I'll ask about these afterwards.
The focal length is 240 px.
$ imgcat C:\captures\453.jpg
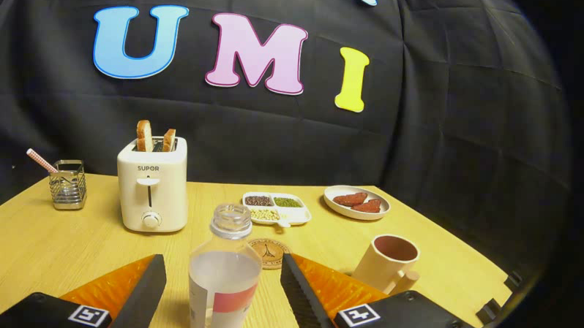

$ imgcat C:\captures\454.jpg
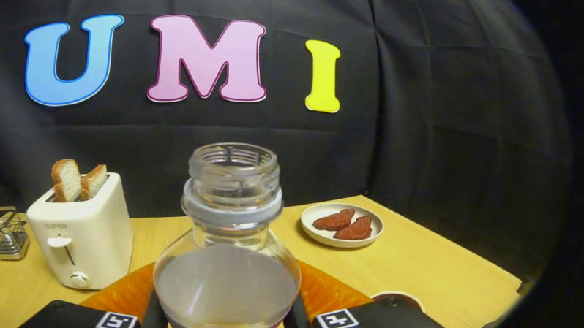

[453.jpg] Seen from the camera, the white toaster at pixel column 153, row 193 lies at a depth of 324 millimeters.
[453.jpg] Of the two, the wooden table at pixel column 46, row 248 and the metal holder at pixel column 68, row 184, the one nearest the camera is the wooden table.
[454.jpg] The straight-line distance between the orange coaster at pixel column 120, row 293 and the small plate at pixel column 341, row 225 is 507 millimeters.
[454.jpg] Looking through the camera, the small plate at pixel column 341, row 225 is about 532 millimeters away.
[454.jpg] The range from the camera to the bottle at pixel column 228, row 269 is 82 millimeters.
